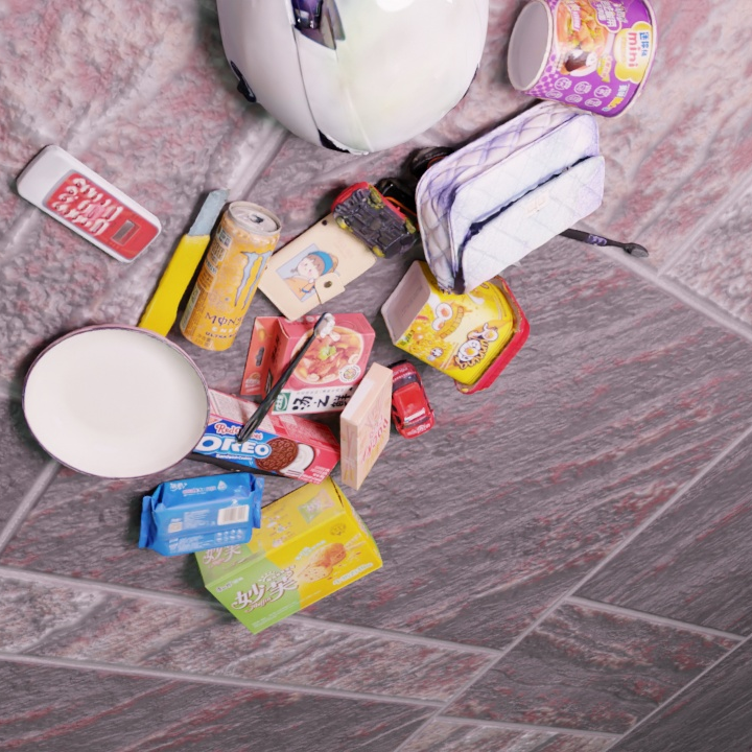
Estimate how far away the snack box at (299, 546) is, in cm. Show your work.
Edges: (213, 596), (360, 517)
True span across the line of sight ≈ 22.2 cm
Span in pixels = √((360 − 213)² + (596 − 517)²) = 167 px
Focal length ≈ 960 px
Depth = focal length × true span ÷ span in pixels = 960 × 22.2 ÷ 167 = 127.6 cm
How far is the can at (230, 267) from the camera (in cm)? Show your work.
Edges: (260, 205), (196, 345)
True span across the line of sight ≈ 15.2 cm
Span in pixels = √((260 − 196)² + (345 − 205)²) = 154 px
Depth = focal length × true span ÷ span in pixels = 960 × 15.2 ÷ 154 = 94.8 cm
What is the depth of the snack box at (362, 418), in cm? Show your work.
Edges: (368, 369), (362, 483)
True span across the line of sight ≈ 13.4 cm
Span in pixels = √((368 − 362)² + (483 − 369)²) = 114 px
Depth = focal length × true span ÷ span in pixels = 960 × 13.4 ÷ 114 = 112.8 cm
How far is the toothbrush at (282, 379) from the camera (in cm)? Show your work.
Edges: (331, 314), (237, 443)
True span across the line of sight ≈ 17.1 cm
Span in pixels = √((331 − 237)² + (443 − 314)²) = 160 px
Depth = focal length × true span ÷ span in pixels = 960 × 17.1 ÷ 160 = 102.6 cm
